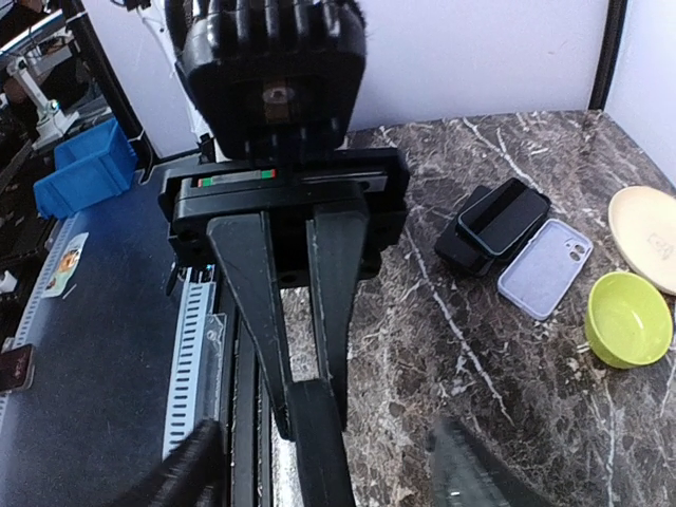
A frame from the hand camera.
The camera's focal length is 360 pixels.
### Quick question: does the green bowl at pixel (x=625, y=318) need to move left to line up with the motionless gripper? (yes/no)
Yes

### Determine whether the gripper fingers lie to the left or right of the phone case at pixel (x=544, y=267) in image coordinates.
left

